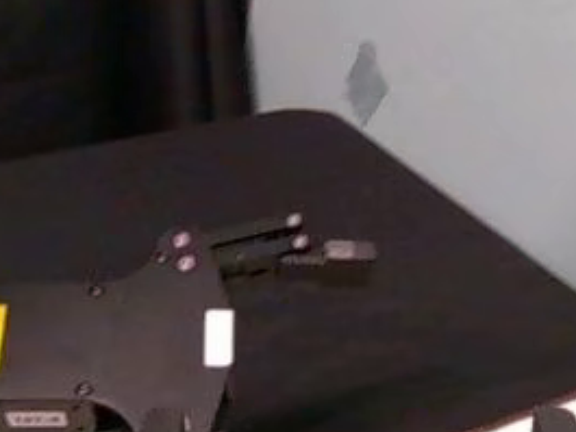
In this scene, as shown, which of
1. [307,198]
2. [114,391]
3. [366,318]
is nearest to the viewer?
[114,391]

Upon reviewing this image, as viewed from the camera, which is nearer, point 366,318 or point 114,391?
point 114,391

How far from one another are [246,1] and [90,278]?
17.56 inches

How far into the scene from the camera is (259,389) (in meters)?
0.437

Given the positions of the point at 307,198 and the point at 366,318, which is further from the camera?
the point at 307,198

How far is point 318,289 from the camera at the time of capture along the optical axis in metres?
0.509

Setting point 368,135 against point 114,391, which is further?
point 368,135

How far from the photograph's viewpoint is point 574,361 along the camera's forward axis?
439 mm

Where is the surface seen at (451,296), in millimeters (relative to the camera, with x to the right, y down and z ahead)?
(95, 46, 496)

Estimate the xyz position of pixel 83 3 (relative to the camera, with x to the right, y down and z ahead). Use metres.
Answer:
(-0.210, -0.220, 0.878)

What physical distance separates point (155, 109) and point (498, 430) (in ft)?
2.101

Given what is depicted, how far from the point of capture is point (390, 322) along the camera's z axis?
0.477m

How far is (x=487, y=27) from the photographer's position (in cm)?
52.7

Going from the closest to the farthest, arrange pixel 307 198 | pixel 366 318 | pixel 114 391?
pixel 114 391, pixel 366 318, pixel 307 198

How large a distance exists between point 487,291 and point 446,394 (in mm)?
92

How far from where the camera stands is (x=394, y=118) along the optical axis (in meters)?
0.662

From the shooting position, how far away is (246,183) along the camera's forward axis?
2.099ft

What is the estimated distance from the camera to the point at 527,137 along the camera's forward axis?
20.38 inches

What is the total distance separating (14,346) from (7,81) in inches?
25.86

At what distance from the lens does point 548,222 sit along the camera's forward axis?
51.7cm

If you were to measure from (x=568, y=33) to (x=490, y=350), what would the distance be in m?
0.179

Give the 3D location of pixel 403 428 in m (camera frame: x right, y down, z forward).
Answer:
(0.054, 0.099, 0.406)
